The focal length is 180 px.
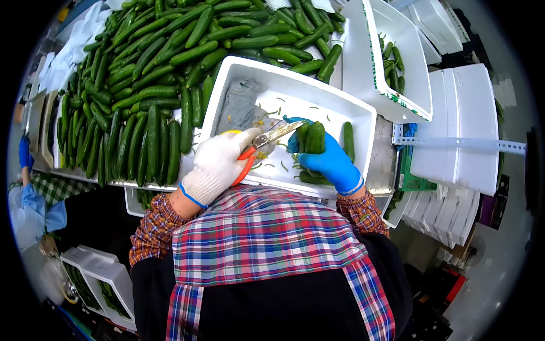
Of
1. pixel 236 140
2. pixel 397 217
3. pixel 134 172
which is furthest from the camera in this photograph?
pixel 397 217

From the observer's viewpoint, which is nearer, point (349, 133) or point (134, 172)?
point (134, 172)

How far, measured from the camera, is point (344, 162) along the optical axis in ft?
0.962

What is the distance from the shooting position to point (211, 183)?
256 mm

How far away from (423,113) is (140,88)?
0.841 metres

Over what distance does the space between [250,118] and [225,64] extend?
5.62 inches

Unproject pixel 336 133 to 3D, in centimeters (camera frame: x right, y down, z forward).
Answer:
(19.7, -11.7, 50.5)

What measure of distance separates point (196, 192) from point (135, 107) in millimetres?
356

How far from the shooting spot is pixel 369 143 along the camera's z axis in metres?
0.419

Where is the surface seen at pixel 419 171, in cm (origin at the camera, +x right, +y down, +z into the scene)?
(55.9, -0.1, 48.8)

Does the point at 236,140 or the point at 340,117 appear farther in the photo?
the point at 340,117

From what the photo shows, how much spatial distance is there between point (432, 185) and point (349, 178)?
768mm

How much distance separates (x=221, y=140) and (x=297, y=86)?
0.249 m

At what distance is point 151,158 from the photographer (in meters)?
0.363

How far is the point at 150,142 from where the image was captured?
357 millimetres

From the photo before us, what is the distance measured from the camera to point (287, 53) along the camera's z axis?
416mm

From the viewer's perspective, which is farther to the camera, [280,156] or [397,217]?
[397,217]

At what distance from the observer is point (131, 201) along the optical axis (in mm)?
798

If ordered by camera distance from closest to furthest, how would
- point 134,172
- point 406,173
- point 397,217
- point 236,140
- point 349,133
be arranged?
point 236,140 → point 134,172 → point 349,133 → point 406,173 → point 397,217

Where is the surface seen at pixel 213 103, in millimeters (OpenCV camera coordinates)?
(-120, -140, 326)

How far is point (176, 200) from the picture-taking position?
0.258 m

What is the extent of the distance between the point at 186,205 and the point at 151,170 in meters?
0.219

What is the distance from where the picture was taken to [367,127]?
1.398 ft
